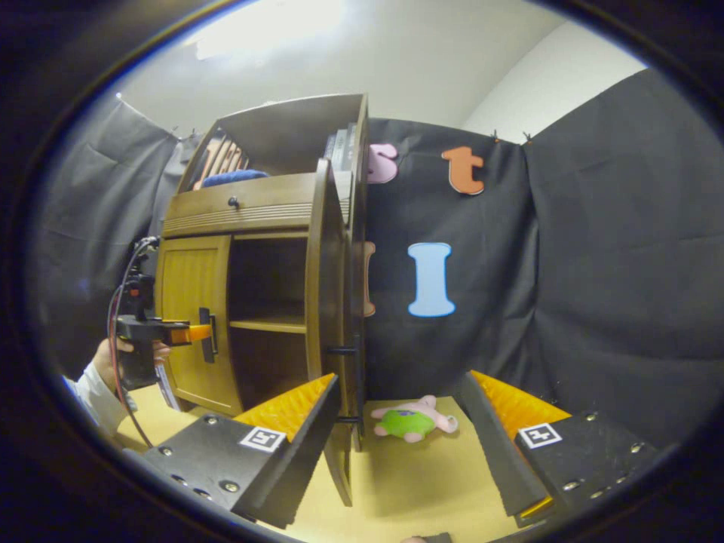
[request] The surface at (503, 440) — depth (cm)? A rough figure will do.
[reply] 6 cm
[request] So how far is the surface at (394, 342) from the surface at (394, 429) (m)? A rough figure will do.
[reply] 0.37 m
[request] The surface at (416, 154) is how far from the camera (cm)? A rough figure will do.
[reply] 91 cm
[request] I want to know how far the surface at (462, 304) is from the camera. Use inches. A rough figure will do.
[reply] 32 in
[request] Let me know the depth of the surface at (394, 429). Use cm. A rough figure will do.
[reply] 49 cm
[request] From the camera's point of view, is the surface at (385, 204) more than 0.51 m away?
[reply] yes
